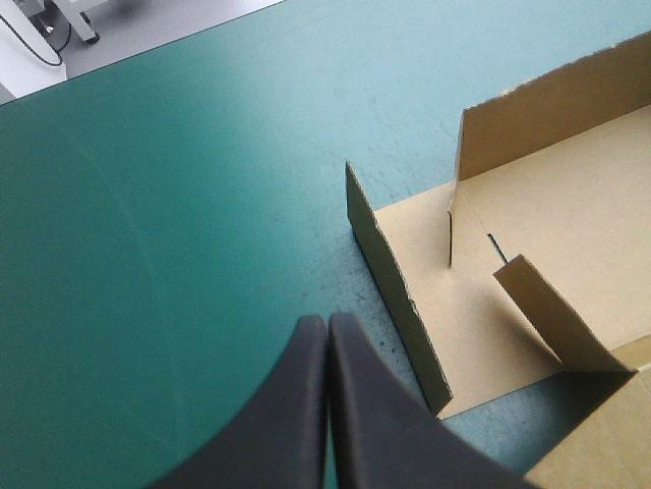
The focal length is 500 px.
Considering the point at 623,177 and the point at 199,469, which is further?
the point at 623,177

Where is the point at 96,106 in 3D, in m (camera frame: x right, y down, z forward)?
(-0.261, -0.131, 0.588)

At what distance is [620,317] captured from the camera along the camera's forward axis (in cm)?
38.7

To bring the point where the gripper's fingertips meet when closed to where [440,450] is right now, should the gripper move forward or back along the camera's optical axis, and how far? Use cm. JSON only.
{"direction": "back", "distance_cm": 5.4}

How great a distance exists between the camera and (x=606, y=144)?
45.6cm

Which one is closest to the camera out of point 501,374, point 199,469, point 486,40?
point 199,469

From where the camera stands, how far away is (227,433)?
0.07 metres

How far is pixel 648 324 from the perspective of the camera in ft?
1.25

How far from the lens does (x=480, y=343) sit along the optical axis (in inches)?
15.52

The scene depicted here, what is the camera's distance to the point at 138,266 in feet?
1.57

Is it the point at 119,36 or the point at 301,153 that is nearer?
the point at 301,153

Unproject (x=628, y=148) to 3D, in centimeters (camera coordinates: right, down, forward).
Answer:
(27.1, -6.3, 45.0)

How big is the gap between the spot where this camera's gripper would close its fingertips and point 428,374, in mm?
254

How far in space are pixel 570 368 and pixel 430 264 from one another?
0.13m

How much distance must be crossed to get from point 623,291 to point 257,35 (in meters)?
0.46

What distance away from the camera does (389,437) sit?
6.9 cm

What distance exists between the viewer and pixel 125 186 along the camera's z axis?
0.53m

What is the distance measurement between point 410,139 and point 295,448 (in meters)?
0.45

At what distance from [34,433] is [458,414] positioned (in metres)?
0.34

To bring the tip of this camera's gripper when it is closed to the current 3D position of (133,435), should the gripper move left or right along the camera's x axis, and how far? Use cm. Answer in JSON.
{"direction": "left", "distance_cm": 15.2}

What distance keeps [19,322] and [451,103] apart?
46.4 centimetres

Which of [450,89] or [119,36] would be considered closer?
[450,89]

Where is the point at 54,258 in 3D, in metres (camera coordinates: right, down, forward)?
(-0.262, 0.038, 0.499)

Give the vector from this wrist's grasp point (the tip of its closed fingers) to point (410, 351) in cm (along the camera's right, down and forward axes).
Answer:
(6.7, 7.0, 26.6)

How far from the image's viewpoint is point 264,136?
528 mm

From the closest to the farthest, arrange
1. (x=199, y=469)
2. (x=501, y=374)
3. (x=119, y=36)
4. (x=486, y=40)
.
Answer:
(x=199, y=469)
(x=501, y=374)
(x=486, y=40)
(x=119, y=36)

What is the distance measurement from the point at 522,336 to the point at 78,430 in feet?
1.19
